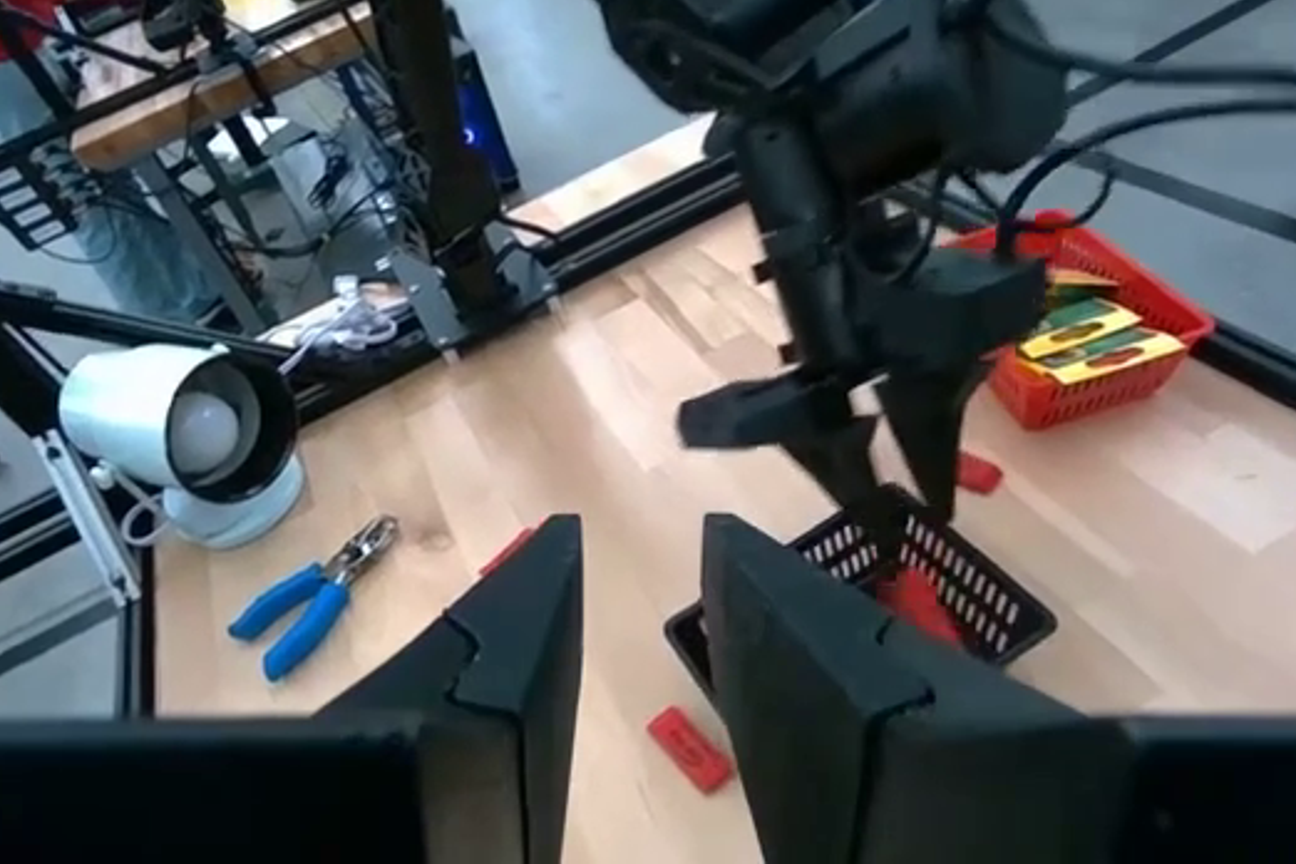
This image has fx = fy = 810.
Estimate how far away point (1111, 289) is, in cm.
51.4
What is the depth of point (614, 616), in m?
0.50
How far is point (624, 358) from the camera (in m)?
0.68
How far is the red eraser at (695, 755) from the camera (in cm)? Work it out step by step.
Actual size ~ 4.9 cm
Edge pixels: (656, 716), (723, 782)
Apparent size = sqrt((723 - 656)**2 + (782 - 716)**2) = 94 px
Distance = focal length * actual size / apparent size = 810 * 4.9 / 94 = 42.2 cm
